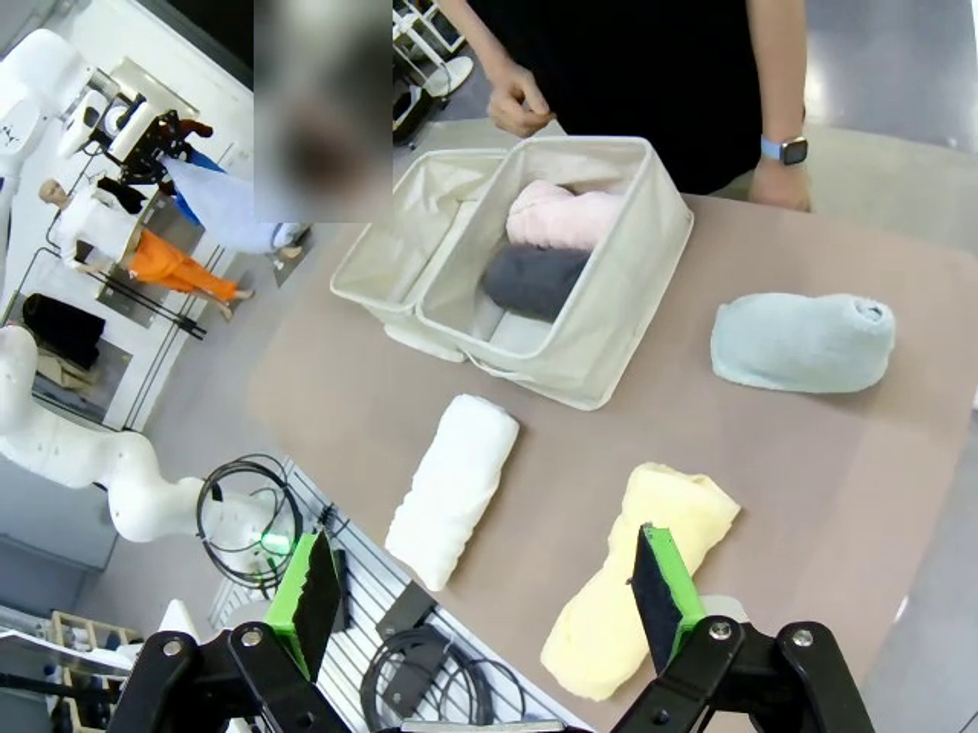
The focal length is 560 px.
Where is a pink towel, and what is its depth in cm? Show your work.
Pixel: (547, 217)
Opposite edges: (560, 247), (566, 191)
Size in pixels = √((566 - 560)² + (247 - 191)²) = 56 px
Physical size ≈ 6.6 cm
Distance = focal length · physical size / size in pixels = 560 · 6.6 / 56 = 66.0 cm
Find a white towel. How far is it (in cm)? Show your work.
Pixel: (456, 477)
Opposite edges: (412, 569), (493, 403)
Size in pixels = √((493 - 412)² + (569 - 403)²) = 185 px
Physical size ≈ 21.2 cm
Distance = focal length · physical size / size in pixels = 560 · 21.2 / 185 = 64.2 cm
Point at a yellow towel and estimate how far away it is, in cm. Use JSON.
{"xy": [596, 648], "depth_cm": 44.0}
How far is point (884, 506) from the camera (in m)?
0.40
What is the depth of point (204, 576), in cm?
256.4
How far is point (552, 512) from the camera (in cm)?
59.6
